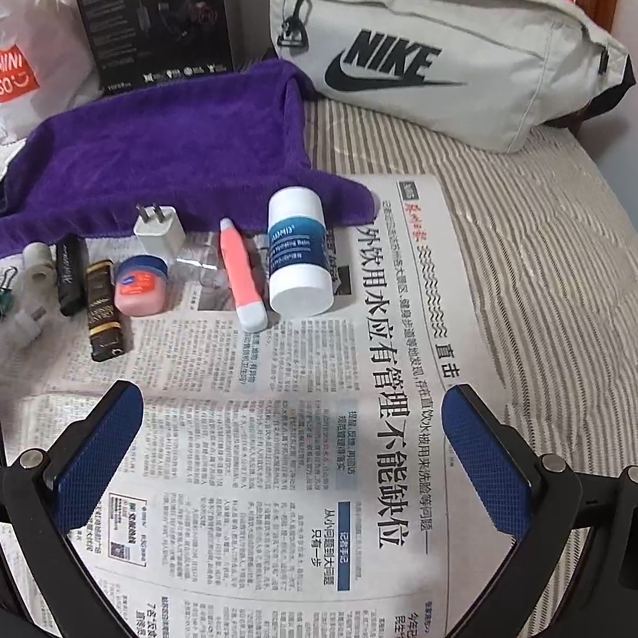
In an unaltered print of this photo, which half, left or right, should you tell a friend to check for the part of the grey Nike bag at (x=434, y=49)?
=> Right
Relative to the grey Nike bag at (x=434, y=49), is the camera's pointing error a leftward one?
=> Yes
